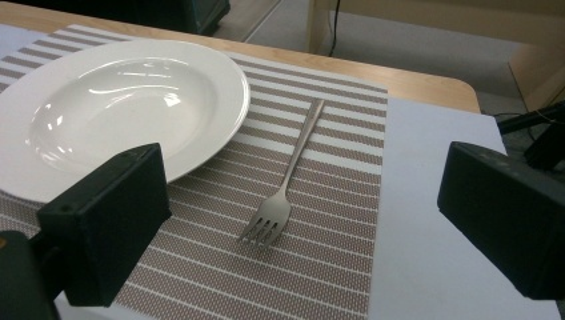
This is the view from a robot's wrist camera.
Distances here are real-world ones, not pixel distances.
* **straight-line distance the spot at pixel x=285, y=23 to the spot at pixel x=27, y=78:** 2.031 metres
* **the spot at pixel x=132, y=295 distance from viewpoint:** 0.179 metres
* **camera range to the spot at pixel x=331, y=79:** 0.347 metres
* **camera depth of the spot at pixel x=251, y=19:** 2.103 metres
